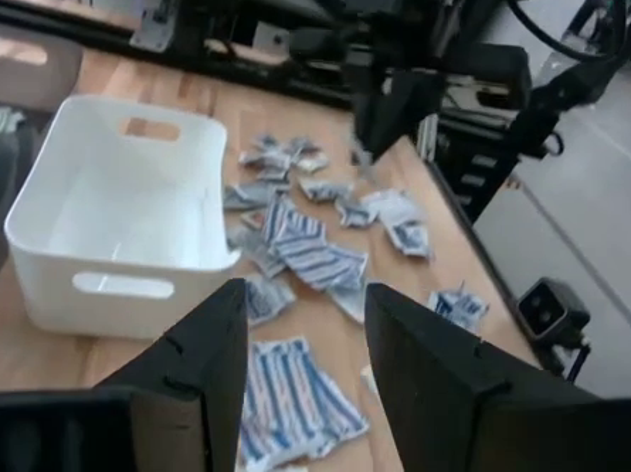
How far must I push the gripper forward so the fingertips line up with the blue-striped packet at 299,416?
Still 0.142 m.

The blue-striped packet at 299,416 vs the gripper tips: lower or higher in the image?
The blue-striped packet at 299,416 is lower in the image.

